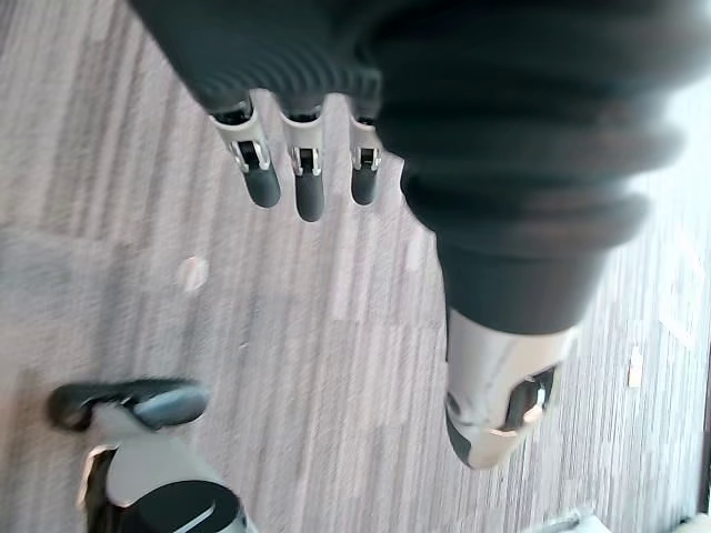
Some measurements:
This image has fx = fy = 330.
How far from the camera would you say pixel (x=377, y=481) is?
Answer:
approx. 76.3 cm
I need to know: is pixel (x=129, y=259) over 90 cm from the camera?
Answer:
no
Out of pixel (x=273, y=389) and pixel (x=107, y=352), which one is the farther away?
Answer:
pixel (x=273, y=389)
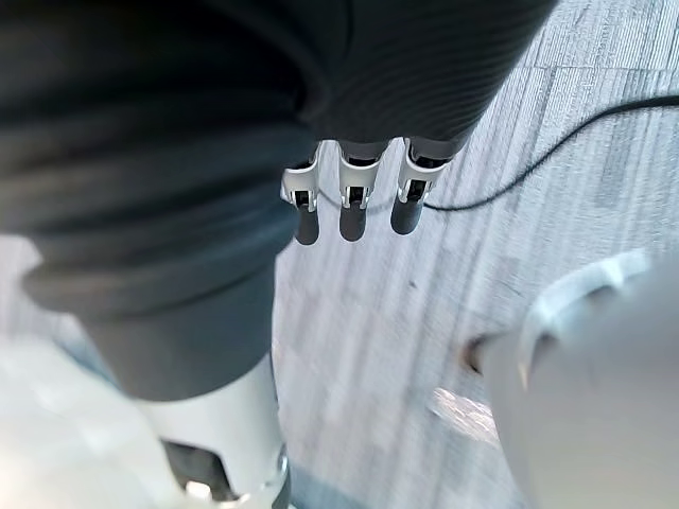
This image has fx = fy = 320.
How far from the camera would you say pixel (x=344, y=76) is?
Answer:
approx. 6.3 cm
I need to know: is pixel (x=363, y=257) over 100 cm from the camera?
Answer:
no
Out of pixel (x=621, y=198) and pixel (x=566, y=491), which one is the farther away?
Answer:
pixel (x=621, y=198)
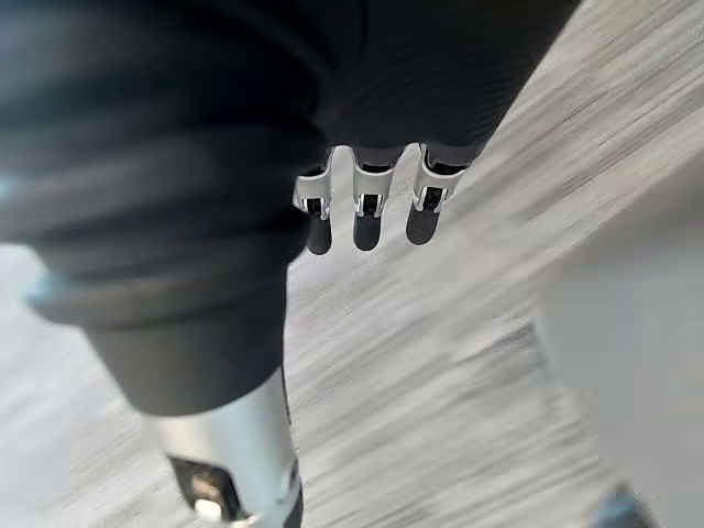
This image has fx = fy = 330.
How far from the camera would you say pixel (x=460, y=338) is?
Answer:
approx. 56.7 cm
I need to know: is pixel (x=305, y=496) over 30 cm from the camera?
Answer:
yes
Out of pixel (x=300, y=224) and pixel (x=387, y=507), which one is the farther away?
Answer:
pixel (x=387, y=507)
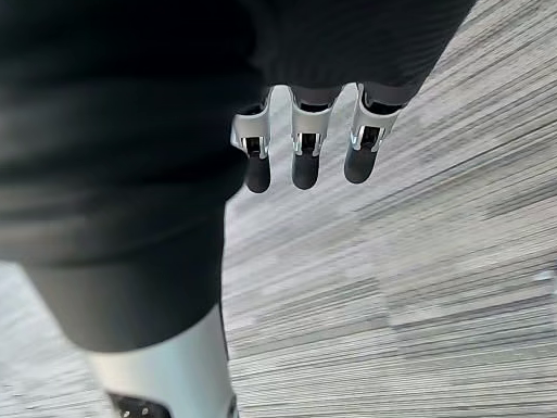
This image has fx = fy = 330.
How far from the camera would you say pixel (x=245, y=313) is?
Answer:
approx. 94.4 cm
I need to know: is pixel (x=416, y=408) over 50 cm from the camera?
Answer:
yes
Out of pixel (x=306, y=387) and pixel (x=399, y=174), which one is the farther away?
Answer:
pixel (x=306, y=387)
